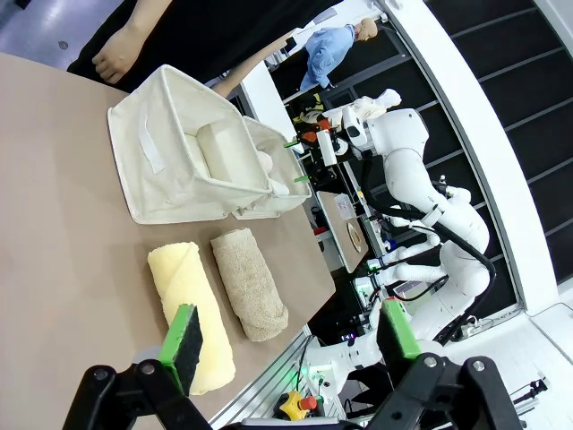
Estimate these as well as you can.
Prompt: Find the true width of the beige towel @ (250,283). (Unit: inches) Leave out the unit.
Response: 3.5

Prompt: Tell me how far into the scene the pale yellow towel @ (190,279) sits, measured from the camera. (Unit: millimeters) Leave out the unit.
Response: 423

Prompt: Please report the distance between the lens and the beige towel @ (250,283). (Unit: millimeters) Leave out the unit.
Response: 567

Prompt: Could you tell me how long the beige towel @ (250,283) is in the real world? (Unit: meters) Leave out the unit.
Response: 0.207

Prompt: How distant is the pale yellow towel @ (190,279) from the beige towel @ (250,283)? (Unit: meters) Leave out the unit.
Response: 0.162

